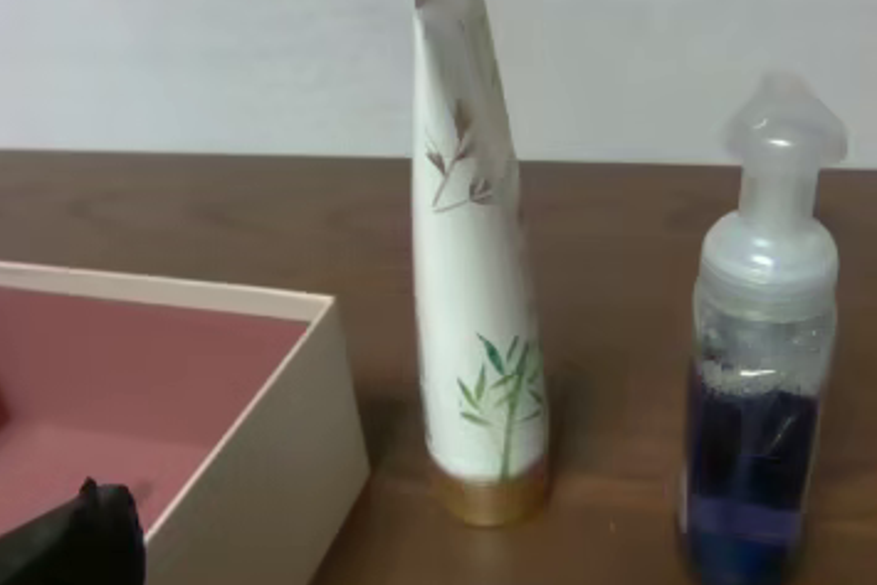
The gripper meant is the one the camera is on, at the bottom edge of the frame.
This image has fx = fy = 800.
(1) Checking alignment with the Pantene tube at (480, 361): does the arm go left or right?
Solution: left
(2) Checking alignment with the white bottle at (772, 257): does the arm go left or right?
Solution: right
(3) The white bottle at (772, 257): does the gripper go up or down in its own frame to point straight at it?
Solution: down
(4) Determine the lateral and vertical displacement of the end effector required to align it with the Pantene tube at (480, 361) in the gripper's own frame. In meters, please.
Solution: 0.020 meters left, 0.073 meters down
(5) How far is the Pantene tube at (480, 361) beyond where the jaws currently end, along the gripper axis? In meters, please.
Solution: 0.163 meters
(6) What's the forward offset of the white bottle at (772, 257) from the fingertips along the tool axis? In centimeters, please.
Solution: 13.9 centimeters
